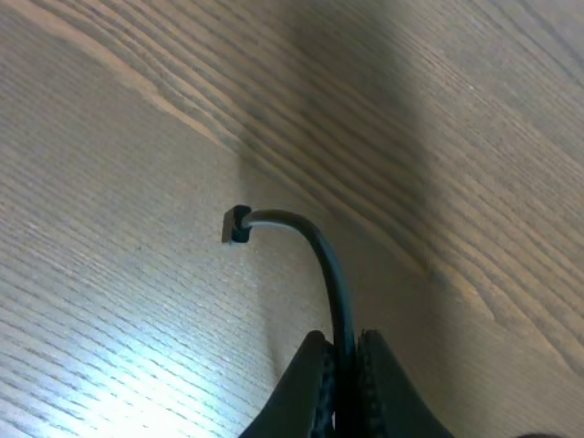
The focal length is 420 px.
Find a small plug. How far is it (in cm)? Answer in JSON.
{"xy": [235, 233], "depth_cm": 24.7}
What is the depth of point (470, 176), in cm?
29.7
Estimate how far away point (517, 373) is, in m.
0.293
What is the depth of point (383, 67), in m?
0.285
